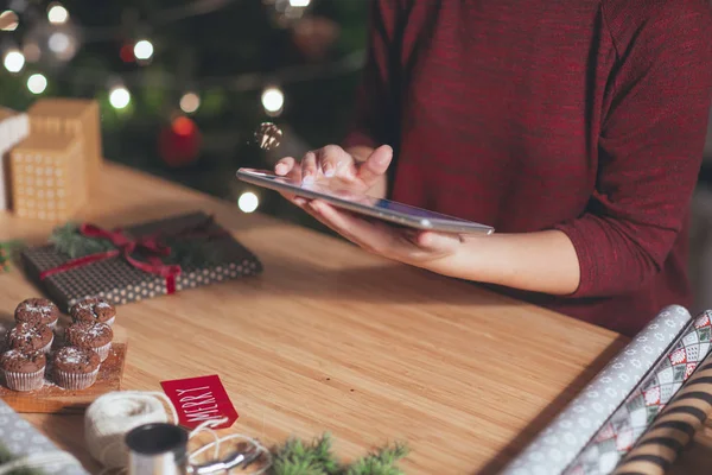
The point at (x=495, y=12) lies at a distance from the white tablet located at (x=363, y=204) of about 356 mm.
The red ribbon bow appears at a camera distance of 1272 mm.
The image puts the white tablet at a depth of 1039 mm.
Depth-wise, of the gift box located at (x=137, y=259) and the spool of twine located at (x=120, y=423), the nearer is the spool of twine.
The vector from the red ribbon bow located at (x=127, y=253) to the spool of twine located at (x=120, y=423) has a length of 320 mm.
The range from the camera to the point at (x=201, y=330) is 1183 mm.
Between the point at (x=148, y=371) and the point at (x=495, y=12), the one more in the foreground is the point at (x=148, y=371).
